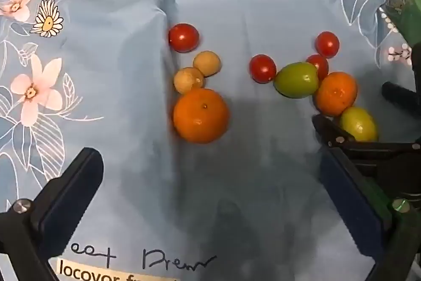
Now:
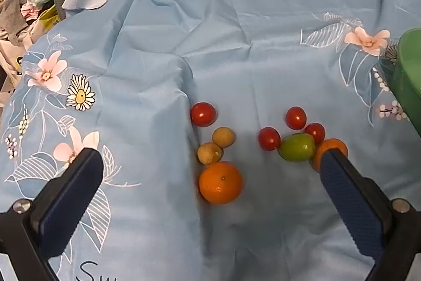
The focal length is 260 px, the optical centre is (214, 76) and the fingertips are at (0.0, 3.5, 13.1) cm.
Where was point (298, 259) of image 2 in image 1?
[299, 221]
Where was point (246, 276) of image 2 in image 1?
[230, 241]
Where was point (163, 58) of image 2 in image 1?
out of view
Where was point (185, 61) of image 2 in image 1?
out of view
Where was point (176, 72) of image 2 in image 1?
out of view
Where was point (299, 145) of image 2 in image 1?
[300, 75]
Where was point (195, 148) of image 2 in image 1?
[171, 73]
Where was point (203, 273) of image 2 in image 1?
[174, 235]
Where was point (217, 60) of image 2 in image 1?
out of view
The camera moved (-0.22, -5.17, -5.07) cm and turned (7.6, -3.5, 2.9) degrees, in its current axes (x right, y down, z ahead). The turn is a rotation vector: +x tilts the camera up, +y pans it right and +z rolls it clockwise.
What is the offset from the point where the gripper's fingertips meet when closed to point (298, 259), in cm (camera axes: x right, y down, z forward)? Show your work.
Match in image 1: (299, 221)
Lens distortion: too large to triangulate
Depth by eye ≈ 19.5 cm
Right of the camera ≈ 8.0 cm
Down from the camera ≈ 17.6 cm
From the fingertips = (right, down, depth) − fingertips = (8.0, 17.6, 19.5) − (0.0, 3.5, 13.1) = (8.0, 14.1, 6.4) cm
Is that point where the fingertips would close? no
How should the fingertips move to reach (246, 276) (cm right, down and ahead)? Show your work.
Match in image 1: (230, 241)
Lens distortion: too large to triangulate
Depth by eye ≈ 18.5 cm
Right of the camera ≈ 2.9 cm
Down from the camera ≈ 18.2 cm
From the fingertips = (right, down, depth) − fingertips = (2.9, 18.2, 18.5) − (0.0, 3.5, 13.1) = (2.9, 14.7, 5.4) cm
Is that point where the fingertips would close? no
